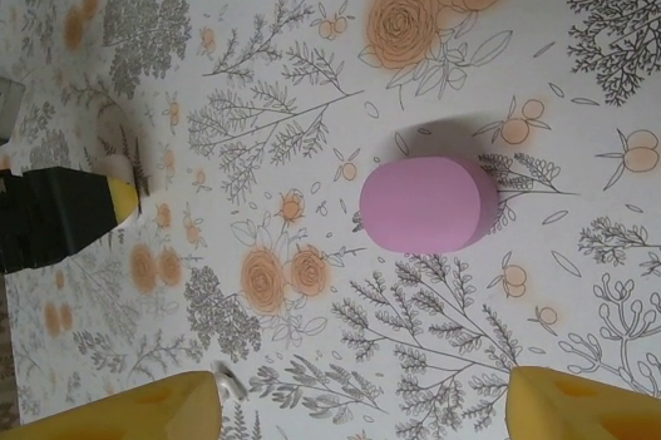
Operator: Where does the pink oval block sit laterally compared with the fingertips in cm?
Robot: right 2.8
Operator: The pink oval block — how far ahead of the fingertips along the approach axis in cm?
Robot: 11.3
